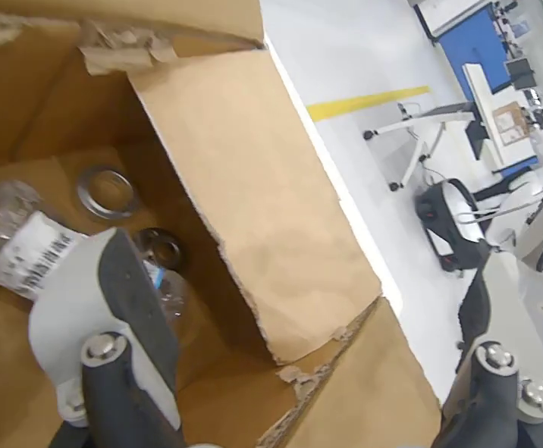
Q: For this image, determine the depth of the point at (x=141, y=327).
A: 9.1 cm
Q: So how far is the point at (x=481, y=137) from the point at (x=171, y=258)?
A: 233.0 cm
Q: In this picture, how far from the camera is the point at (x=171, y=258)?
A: 34.0 cm
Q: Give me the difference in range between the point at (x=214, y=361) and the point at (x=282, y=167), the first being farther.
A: 6.0 cm
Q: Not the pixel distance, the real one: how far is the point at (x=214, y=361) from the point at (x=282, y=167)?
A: 19.3 cm
